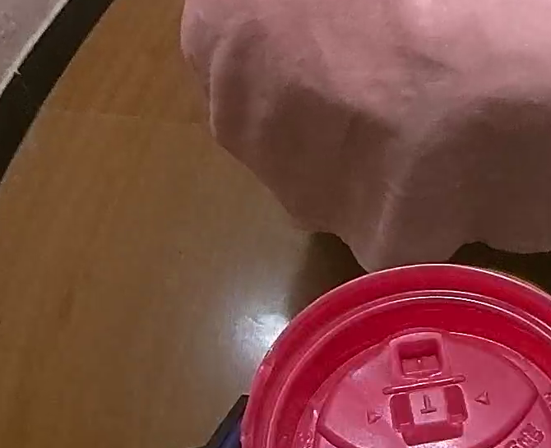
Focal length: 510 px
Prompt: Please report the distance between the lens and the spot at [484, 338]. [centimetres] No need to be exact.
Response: 10 cm

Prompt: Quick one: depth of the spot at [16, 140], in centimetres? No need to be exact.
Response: 83 cm

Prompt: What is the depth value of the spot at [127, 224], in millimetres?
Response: 718 mm

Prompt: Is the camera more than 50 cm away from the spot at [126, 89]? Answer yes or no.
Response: yes

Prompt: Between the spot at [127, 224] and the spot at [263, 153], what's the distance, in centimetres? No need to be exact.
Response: 38 cm

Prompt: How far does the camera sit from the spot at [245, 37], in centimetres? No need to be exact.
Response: 33 cm

